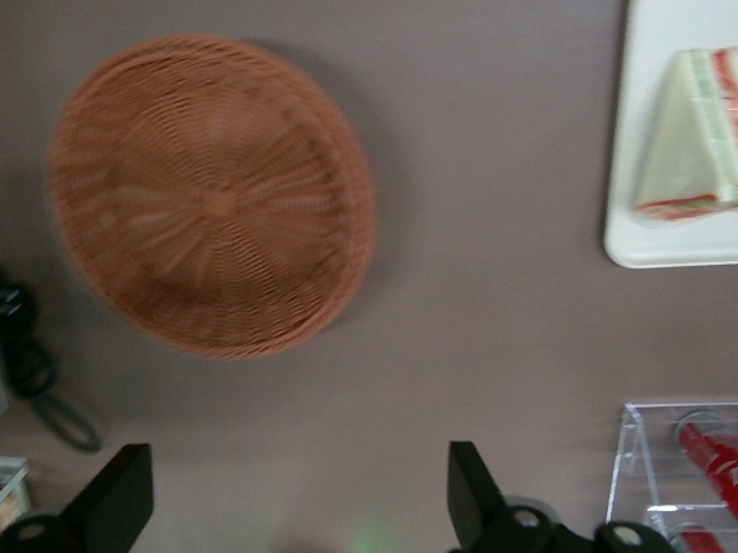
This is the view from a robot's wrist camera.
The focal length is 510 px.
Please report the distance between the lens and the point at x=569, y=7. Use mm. About 417mm.
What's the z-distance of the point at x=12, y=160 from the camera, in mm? About 499mm.
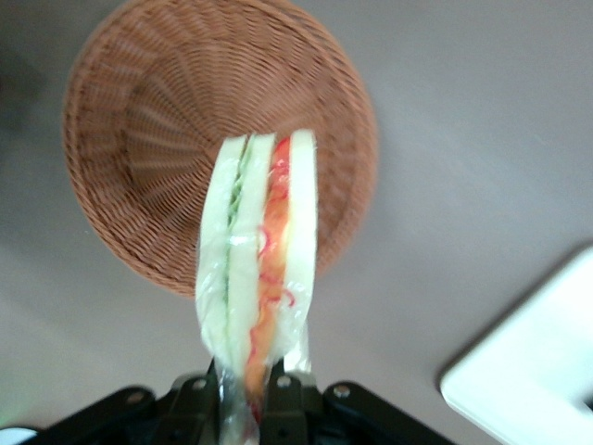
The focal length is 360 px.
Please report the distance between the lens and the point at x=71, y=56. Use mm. About 364mm.
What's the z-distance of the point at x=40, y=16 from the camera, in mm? About 355mm.
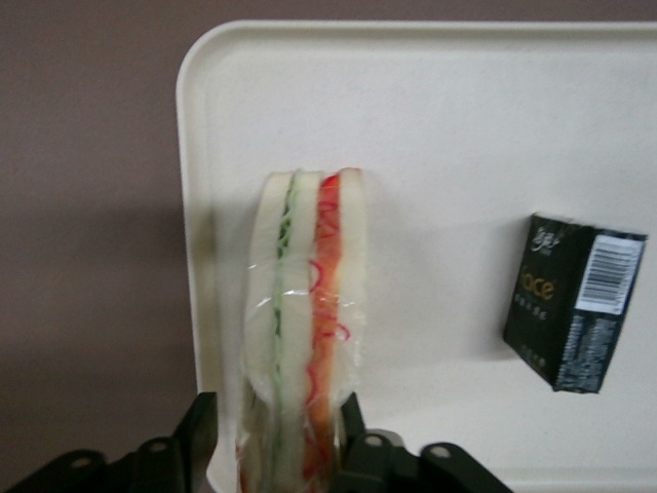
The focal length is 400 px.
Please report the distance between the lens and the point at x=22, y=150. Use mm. About 206mm.
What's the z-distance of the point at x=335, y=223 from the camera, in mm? About 150mm.
